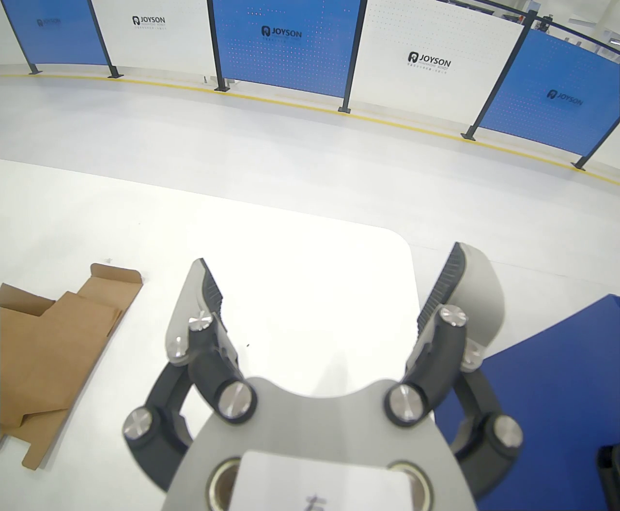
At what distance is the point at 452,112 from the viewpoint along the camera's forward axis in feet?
8.200

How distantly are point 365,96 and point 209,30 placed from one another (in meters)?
1.893

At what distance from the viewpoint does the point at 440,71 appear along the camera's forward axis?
7.445 ft

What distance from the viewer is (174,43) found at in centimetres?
254.2

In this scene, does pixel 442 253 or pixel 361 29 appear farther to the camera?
pixel 361 29

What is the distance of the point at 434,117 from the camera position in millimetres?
2613

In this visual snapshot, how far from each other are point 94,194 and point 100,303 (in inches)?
10.00

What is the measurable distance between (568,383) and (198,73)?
12.623 feet

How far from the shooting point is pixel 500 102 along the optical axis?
2.295m

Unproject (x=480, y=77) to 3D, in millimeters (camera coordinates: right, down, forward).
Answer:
(1606, -1663, 2211)

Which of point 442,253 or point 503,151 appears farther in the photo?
point 503,151

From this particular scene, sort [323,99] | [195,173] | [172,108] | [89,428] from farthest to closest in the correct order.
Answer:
[323,99] > [172,108] > [195,173] > [89,428]

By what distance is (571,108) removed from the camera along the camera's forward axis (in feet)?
7.036

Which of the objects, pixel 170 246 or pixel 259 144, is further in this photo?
pixel 259 144

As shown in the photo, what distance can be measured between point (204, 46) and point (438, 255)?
3.324 m

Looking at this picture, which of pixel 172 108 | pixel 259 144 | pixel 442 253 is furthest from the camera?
pixel 172 108

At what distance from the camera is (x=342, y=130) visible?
7.982ft

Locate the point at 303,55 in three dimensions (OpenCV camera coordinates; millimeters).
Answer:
(-158, -2060, 2447)

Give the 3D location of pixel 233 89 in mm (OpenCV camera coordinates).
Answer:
(-1087, -2002, 2891)

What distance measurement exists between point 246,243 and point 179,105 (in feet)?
9.789

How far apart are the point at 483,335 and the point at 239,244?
1.165ft

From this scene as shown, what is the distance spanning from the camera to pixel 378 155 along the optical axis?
2171mm

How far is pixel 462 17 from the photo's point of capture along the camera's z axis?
191.9 centimetres
